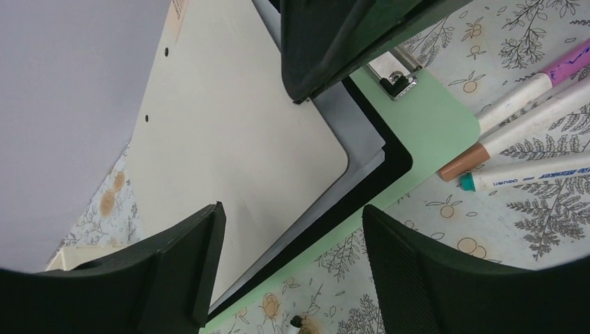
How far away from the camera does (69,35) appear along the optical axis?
311 mm

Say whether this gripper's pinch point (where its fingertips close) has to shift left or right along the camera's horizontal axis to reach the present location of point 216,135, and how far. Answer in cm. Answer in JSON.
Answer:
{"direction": "left", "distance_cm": 4.8}

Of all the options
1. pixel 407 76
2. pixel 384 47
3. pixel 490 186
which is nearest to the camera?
pixel 384 47

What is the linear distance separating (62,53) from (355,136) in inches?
13.68

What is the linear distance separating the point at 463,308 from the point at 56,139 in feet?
1.536

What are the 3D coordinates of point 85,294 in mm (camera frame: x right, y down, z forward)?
(-37, 22, 52)

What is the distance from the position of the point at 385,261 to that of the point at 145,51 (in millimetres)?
381

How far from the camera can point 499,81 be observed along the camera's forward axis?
198 millimetres

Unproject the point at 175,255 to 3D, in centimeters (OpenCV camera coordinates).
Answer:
(-3.6, 2.5, 8.9)

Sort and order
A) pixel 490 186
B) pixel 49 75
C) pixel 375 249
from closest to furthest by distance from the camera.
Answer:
pixel 375 249 → pixel 490 186 → pixel 49 75

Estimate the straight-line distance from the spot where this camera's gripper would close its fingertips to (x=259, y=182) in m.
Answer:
0.021

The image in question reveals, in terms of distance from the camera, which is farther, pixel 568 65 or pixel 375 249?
pixel 568 65

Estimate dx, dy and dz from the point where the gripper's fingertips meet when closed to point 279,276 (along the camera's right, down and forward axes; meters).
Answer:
(-0.013, 0.074, 0.111)

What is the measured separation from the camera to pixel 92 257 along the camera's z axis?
312 mm

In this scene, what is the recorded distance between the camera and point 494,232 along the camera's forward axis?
0.604 feet

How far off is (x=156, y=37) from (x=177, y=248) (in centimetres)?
35.6

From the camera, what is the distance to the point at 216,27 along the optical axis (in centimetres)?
18.5

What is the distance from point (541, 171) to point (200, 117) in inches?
8.33

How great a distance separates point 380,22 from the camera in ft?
0.243

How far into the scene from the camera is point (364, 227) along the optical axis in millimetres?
146

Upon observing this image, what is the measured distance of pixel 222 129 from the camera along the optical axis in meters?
0.181

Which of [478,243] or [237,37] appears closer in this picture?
[237,37]

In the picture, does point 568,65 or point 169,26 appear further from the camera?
point 169,26

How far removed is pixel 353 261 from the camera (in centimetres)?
22.8

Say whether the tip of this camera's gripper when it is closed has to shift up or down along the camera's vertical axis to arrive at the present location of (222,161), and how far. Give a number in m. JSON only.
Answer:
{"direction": "up", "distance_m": 0.024}

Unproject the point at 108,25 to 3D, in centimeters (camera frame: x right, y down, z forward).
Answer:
(-20.6, -15.9, 32.5)

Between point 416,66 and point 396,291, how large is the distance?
16.5cm
